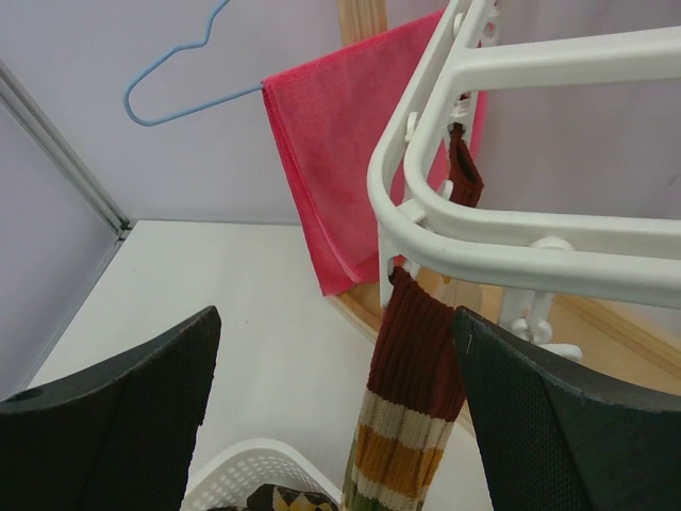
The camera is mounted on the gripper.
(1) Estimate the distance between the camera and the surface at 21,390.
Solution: Approx. 68 cm
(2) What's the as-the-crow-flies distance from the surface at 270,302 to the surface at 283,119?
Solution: Approx. 36 cm
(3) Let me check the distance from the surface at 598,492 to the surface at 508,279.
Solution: Approx. 5 cm
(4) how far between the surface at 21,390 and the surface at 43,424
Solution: Approx. 81 cm
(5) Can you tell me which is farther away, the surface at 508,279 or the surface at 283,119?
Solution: The surface at 283,119
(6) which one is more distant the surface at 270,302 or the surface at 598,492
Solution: The surface at 270,302
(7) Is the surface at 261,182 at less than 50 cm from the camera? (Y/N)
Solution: N
